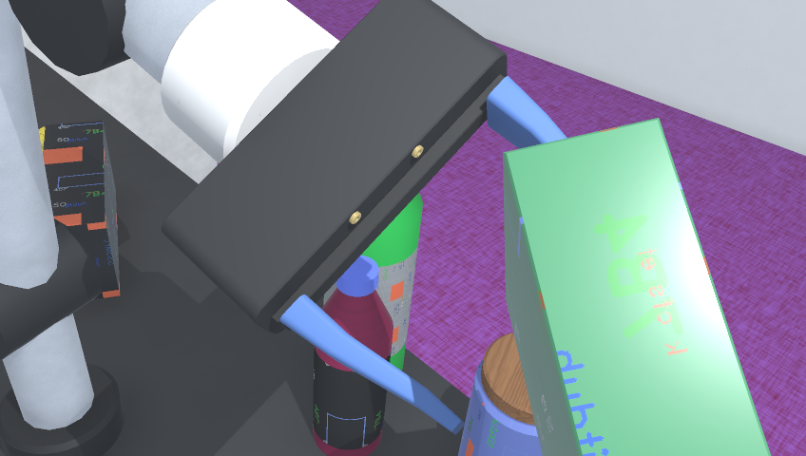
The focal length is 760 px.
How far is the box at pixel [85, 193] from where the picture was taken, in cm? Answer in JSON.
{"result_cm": 72.1}

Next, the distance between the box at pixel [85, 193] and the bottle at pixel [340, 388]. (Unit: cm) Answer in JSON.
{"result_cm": 33.6}

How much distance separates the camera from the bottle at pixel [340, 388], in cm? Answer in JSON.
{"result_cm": 56.8}

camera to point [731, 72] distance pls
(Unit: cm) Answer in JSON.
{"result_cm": 268.6}

